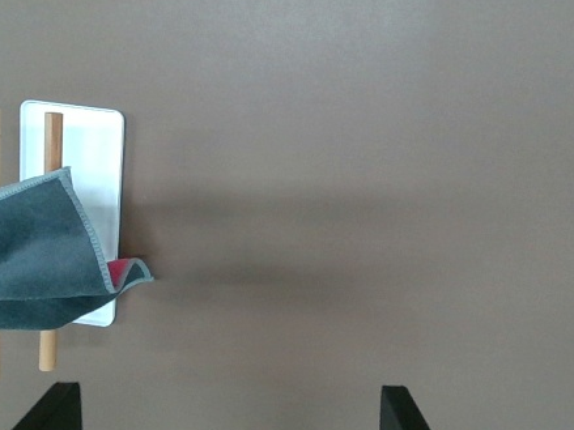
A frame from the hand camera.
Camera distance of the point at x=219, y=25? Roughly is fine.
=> Close to 50 centimeters.
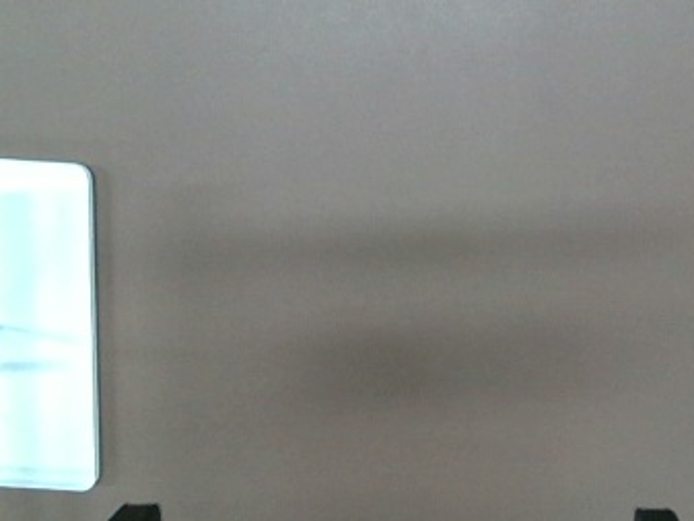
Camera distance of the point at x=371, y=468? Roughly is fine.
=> Close to 60 centimeters.
